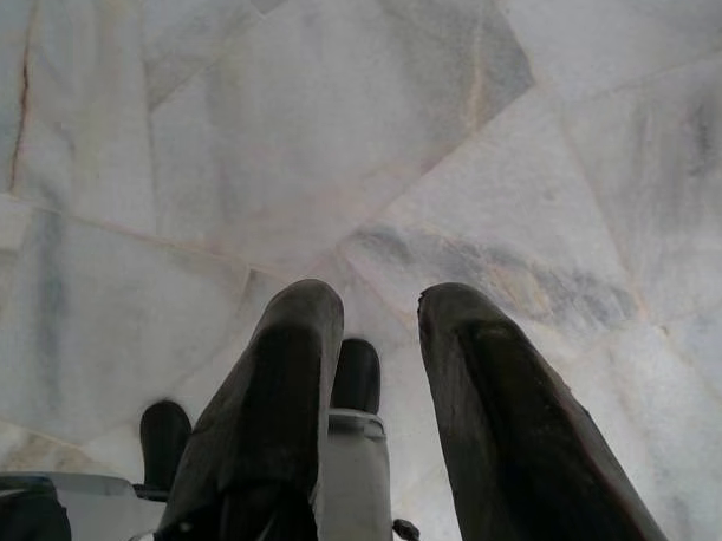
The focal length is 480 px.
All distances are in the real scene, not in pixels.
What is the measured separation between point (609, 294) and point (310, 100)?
0.49 meters

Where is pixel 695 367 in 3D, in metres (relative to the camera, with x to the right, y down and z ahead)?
(0.447, 0.130, 0.631)

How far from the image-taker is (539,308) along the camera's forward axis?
2.113 feet

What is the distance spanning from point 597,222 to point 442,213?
209mm

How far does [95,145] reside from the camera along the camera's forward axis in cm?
70.0

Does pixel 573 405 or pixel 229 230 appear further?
pixel 229 230

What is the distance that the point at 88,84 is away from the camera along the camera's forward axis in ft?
2.31

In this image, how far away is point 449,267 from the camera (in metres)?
0.65

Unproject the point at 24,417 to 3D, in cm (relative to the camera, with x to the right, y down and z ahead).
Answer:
(-48.9, 21.3, 69.2)

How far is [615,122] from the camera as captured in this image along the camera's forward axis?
645mm

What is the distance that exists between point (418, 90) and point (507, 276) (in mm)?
287

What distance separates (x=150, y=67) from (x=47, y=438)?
56.0cm

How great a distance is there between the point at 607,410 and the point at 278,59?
67.0cm

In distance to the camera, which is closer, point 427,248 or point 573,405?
point 573,405

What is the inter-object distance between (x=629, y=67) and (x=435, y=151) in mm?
289

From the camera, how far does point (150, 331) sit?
0.68 meters

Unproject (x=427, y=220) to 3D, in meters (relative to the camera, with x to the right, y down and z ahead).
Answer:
(0.091, -0.069, 0.658)

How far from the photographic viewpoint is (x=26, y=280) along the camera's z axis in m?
0.70

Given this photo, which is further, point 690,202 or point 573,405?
point 690,202

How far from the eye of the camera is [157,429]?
2.127 feet

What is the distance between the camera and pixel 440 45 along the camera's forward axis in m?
0.67
